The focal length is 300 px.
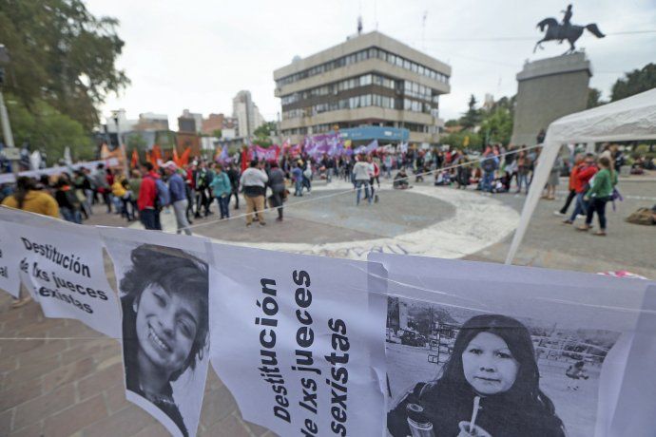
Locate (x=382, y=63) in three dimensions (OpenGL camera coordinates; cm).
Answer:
(818, 2326, -4475)

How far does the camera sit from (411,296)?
1147 mm

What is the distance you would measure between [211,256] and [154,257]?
45 centimetres

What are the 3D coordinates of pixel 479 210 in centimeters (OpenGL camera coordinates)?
(470, 25, -927)

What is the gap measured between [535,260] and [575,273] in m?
5.06

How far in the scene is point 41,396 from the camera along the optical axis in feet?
8.39

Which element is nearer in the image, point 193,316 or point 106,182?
point 193,316

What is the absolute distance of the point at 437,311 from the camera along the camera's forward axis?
1121 millimetres

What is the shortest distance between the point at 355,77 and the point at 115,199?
43.5m

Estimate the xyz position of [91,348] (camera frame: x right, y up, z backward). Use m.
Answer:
(-2.52, -1.38, -3.19)

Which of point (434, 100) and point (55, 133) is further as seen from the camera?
point (434, 100)

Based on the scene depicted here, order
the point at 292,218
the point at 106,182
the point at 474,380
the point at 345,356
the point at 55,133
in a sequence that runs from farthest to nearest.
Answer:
the point at 55,133
the point at 106,182
the point at 292,218
the point at 345,356
the point at 474,380

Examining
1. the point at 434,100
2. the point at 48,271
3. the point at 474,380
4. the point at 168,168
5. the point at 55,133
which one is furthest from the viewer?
the point at 434,100

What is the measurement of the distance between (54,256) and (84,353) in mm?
1257

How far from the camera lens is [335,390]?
134cm

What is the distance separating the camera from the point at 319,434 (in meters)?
1.42

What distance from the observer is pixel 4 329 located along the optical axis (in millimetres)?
3631

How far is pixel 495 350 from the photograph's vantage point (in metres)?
1.06

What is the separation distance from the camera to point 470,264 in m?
1.08

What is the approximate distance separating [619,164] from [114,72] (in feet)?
119

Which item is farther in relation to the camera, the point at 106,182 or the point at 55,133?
the point at 55,133

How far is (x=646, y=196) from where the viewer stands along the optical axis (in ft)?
34.1

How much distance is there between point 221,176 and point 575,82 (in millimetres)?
20411
